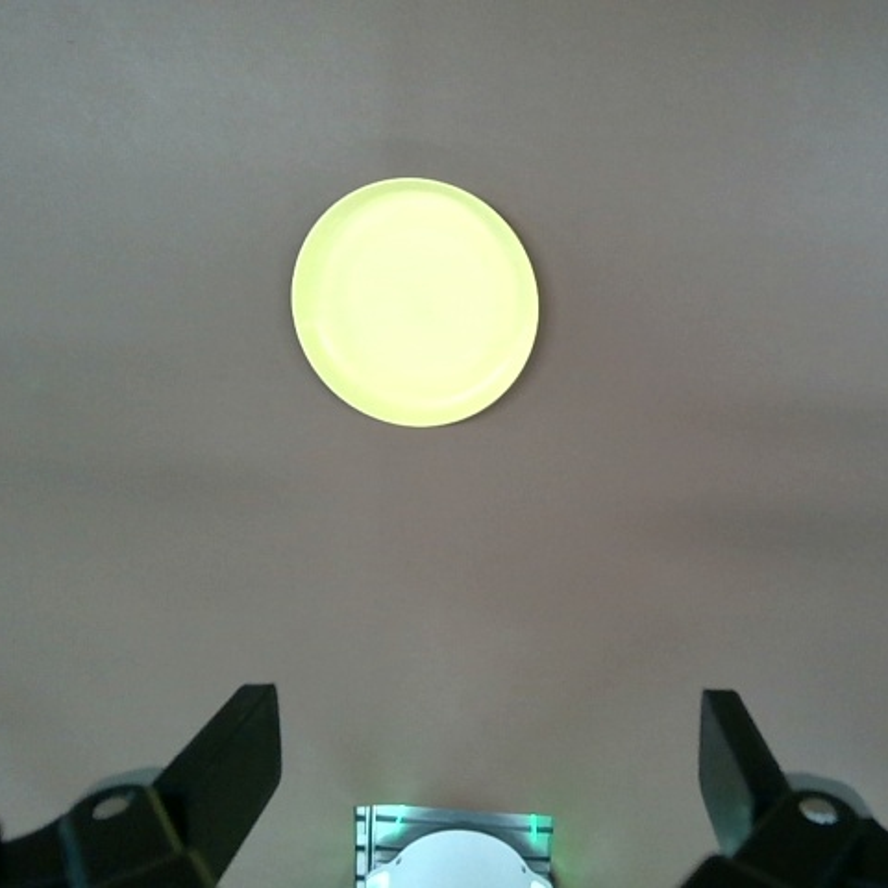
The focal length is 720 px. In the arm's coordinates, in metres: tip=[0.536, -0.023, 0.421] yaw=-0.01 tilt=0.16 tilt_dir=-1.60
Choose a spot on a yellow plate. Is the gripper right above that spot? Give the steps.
Yellow plate: pixel (415, 282)
Going straight down, the gripper lands at: (526, 376)
Error right in the image ≈ -0.083 m
Error up in the image ≈ 0.075 m
Image right, in the arm's axes = (cos(yaw), sin(yaw)) = (cos(-0.01), sin(-0.01)) = (1.000, -0.010)
Image up, in the arm's axes = (-sin(yaw), cos(yaw)) = (0.010, 1.000)
Move = error right · image right + error up · image up = -0.083 · (1.000, -0.010) + 0.075 · (0.010, 1.000) = (-0.082, 0.076) m
Goal = tip + move = (0.536, -0.023) + (-0.082, 0.076) = (0.454, 0.053) m
Length of the move = √((-0.082)² + 0.076²) = 0.112 m
Lined up (within 0.02 m)? 0.112 ≥ 0.02, so no
